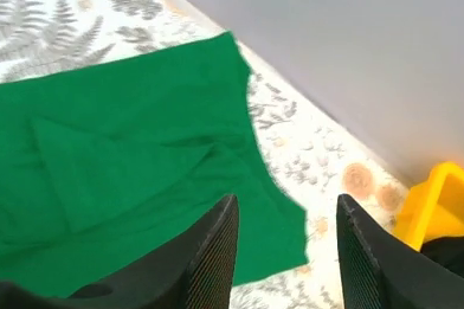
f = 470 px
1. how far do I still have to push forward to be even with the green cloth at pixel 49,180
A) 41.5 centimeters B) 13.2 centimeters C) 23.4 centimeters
B
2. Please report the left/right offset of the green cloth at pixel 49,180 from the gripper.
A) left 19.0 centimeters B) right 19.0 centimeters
A
